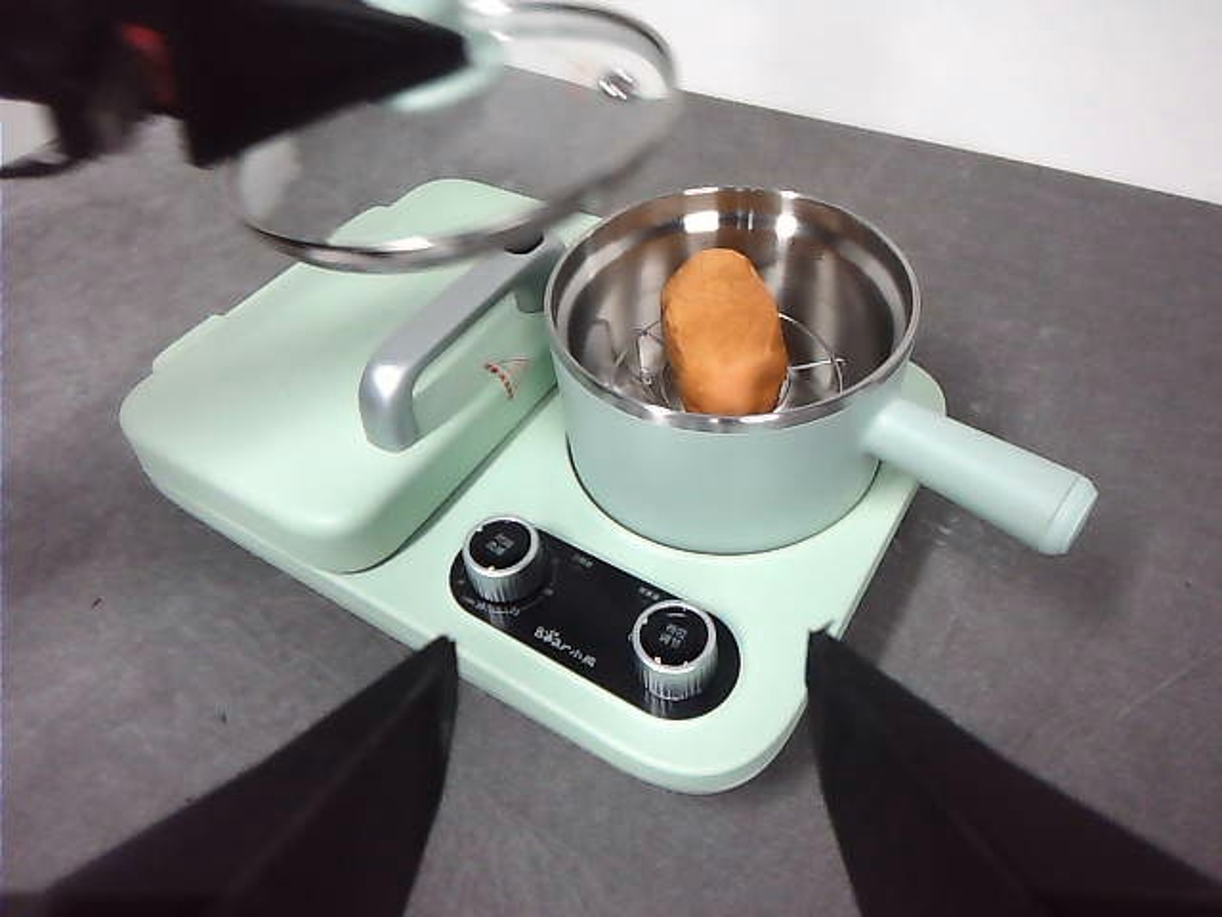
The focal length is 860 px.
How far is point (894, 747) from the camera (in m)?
0.087
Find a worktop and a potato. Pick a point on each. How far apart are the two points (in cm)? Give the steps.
Worktop: pixel (1070, 726), depth ≈ 37.4 cm
Potato: pixel (724, 331), depth ≈ 35.4 cm
Offset in the image plane ≈ 22.7 cm
Depth offset = 37.4 - 35.4 = 2.0 cm
Distance = √(offset in the image plane² + depth offset²) = √(22.7² + 2.0²) = 22.8 cm
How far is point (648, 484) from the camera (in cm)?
35.6
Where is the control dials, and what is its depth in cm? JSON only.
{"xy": [673, 652], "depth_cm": 32.9}
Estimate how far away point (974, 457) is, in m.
0.325
